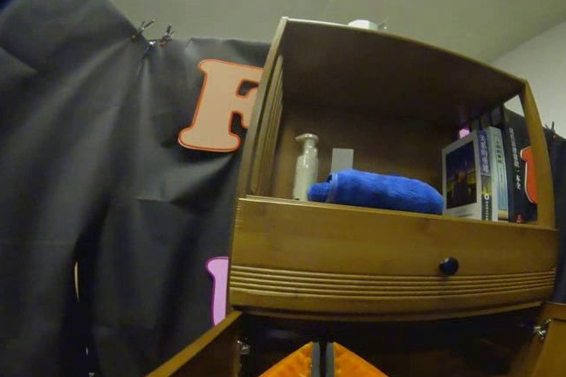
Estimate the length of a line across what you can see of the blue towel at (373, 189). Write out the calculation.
Actual span ≈ 18.1 cm
Endpoints: (315, 183), (442, 197)
Apparent span = √((442 - 315)² + (197 - 183)²) = 128 px
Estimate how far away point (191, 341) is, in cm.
57.7
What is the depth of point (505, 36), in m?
1.285
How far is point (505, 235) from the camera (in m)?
0.356
